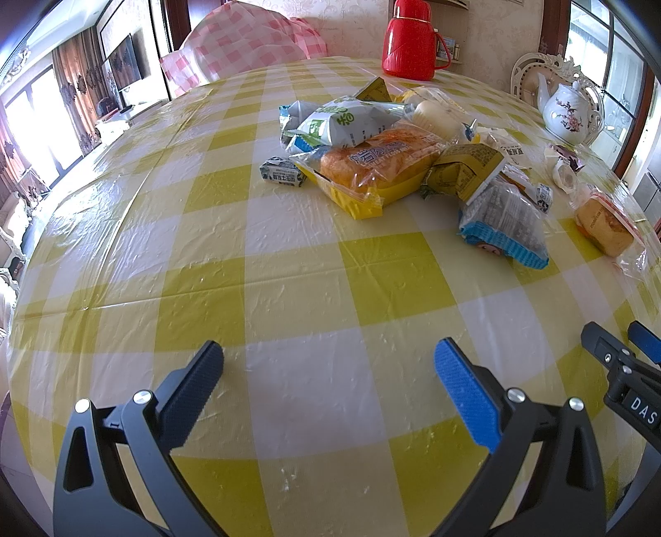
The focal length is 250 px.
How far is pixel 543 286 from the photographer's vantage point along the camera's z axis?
132 millimetres

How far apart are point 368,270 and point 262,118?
0.270 meters

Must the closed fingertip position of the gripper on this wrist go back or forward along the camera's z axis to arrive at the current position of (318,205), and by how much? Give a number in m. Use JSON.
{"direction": "forward", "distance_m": 0.044}

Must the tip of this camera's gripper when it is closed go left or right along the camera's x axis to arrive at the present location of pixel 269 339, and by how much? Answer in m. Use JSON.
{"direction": "left", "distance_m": 0.029}

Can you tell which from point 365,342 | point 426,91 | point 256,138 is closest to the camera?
point 365,342

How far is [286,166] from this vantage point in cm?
18.3

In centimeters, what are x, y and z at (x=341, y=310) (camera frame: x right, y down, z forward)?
(0.6, 1.9, 12.8)

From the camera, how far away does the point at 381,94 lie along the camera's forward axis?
19.7 centimetres

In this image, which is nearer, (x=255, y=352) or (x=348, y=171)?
(x=255, y=352)

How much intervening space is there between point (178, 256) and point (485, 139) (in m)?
0.344

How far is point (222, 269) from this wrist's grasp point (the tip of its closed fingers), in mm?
74

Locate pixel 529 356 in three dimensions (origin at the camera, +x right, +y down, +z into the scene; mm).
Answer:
(115, 48, 106)

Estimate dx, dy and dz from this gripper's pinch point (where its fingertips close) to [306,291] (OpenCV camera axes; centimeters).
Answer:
(-1.2, -2.5, 0.4)

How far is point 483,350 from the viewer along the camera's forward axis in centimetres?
11.2

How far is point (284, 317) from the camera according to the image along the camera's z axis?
0.126 m

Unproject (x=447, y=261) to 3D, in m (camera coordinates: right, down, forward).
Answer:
(0.072, -0.007, 0.145)

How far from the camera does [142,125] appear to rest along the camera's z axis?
372mm

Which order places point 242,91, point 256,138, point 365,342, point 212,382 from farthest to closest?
point 242,91 > point 256,138 > point 365,342 > point 212,382

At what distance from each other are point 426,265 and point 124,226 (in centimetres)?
24.8

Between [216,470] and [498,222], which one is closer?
[216,470]

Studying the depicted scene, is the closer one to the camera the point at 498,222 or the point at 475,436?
the point at 475,436

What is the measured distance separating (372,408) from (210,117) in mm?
422

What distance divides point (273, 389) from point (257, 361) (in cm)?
1.6

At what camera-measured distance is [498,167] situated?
0.412ft

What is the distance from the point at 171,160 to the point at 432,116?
0.948 feet

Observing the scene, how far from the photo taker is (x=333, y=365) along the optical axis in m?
0.112

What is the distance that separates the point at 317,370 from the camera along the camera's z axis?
11.0 cm
